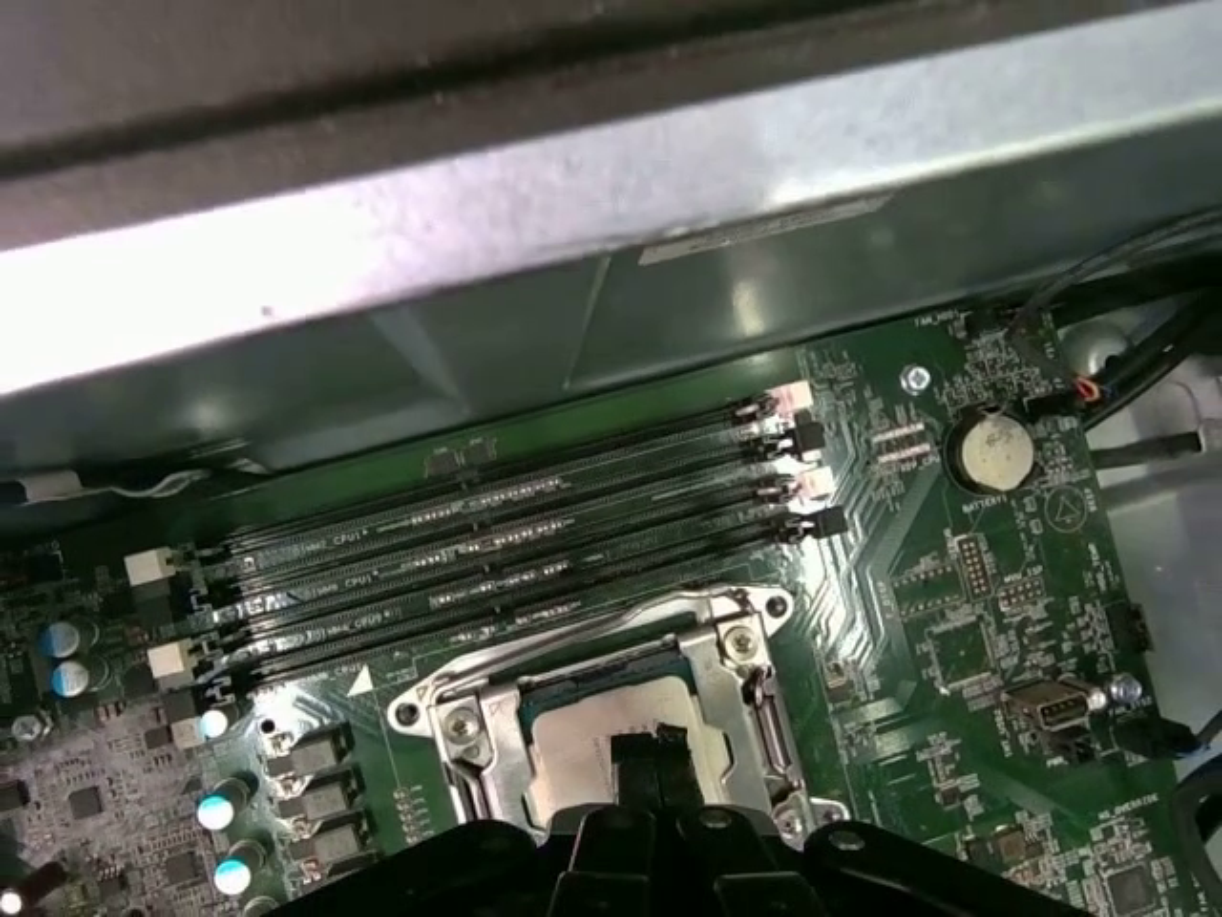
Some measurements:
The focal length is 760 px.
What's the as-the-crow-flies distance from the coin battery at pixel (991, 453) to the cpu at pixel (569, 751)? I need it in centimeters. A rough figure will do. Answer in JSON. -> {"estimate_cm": 13}
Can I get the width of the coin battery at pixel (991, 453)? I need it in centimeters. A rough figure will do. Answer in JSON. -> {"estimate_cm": 2}
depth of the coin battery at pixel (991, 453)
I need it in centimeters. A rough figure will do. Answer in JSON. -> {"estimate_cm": 19}
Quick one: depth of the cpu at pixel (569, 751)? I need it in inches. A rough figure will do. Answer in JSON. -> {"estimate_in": 7}
